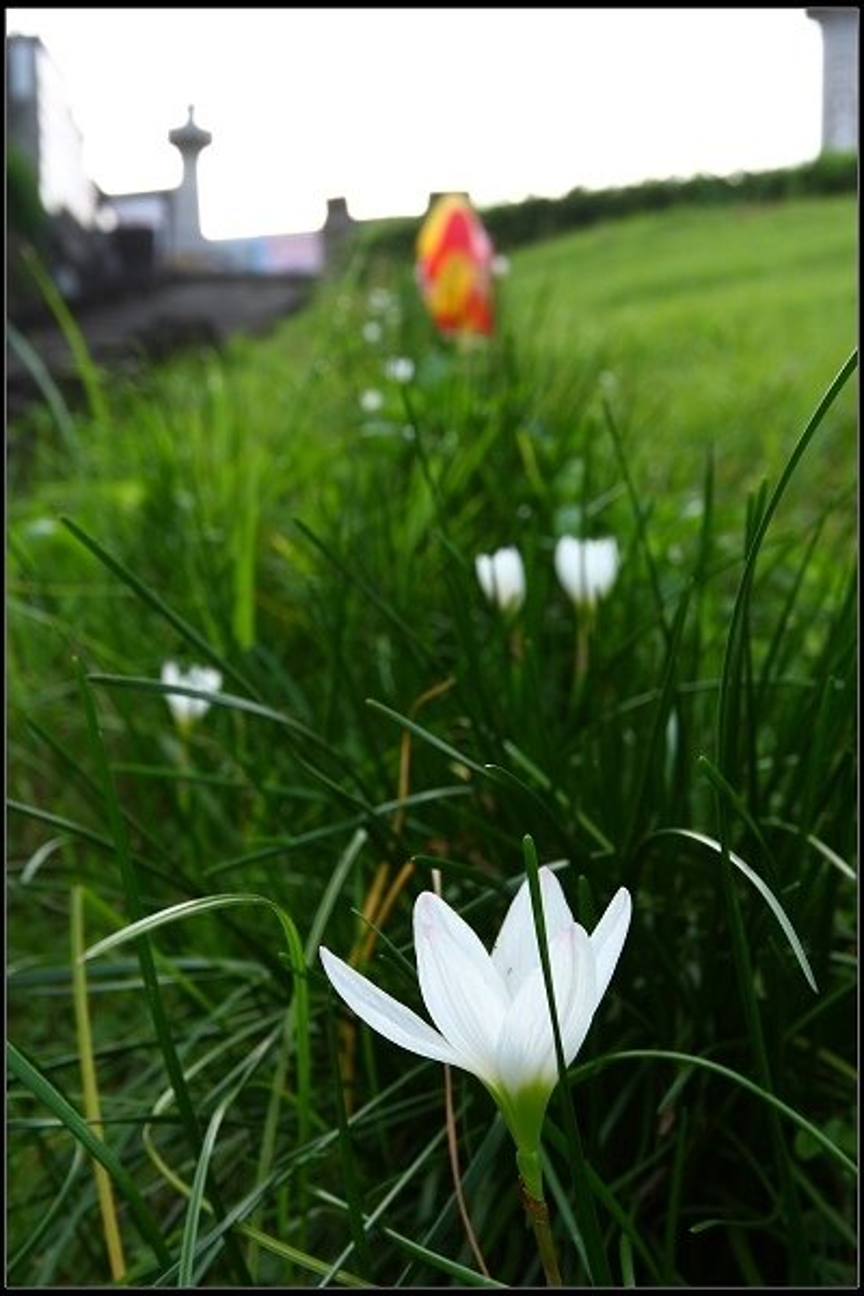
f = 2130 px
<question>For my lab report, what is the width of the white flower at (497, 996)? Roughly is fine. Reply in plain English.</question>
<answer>In reality, the white flower at (497, 996) is 5 cm wide.</answer>
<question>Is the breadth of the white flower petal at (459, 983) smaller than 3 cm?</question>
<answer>Yes.</answer>
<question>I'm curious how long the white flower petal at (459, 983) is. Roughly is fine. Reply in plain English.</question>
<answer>The longest side of the white flower petal at (459, 983) is approximately 4 cm.</answer>
